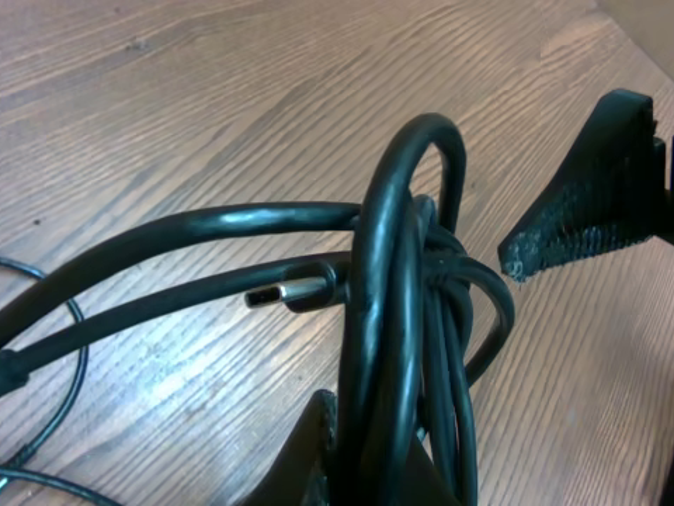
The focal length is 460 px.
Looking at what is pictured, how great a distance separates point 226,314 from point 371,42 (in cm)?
33.0

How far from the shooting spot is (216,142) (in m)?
0.364

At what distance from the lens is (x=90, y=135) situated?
329 millimetres

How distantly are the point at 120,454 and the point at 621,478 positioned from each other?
38.8cm

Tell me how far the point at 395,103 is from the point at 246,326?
27.3 centimetres

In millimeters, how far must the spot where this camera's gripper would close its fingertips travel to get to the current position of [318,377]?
229

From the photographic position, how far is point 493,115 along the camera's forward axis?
50.5 centimetres

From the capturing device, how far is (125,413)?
26.9 centimetres

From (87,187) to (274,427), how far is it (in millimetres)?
202

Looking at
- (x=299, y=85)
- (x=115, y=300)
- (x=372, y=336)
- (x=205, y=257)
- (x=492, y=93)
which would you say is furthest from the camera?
(x=492, y=93)

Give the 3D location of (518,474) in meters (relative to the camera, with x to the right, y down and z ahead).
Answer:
(0.140, 0.170, 0.341)

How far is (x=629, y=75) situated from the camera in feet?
2.197

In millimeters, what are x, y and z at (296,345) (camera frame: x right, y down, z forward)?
(-28, 64, 321)

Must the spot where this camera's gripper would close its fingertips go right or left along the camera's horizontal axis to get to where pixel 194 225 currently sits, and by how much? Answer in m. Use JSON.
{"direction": "left", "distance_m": 0.031}

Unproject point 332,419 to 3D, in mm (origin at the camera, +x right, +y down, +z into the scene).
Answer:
(-1, 30, 83)

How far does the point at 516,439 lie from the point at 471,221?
193mm

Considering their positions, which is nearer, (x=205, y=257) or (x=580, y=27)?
(x=205, y=257)

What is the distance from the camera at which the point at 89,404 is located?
10.43 inches

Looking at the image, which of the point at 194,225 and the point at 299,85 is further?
the point at 299,85

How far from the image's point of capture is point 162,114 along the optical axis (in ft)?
1.169

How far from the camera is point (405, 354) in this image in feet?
0.225

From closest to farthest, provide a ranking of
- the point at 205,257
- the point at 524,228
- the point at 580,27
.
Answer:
the point at 524,228 < the point at 205,257 < the point at 580,27

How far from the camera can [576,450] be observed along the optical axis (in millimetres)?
368

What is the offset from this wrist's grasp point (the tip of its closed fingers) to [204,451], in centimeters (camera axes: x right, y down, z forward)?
(-8.3, 8.5, 18.0)

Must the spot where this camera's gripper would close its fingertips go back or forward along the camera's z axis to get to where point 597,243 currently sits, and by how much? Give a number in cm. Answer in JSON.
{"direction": "forward", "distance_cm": 8.4}

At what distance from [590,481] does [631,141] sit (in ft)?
1.046
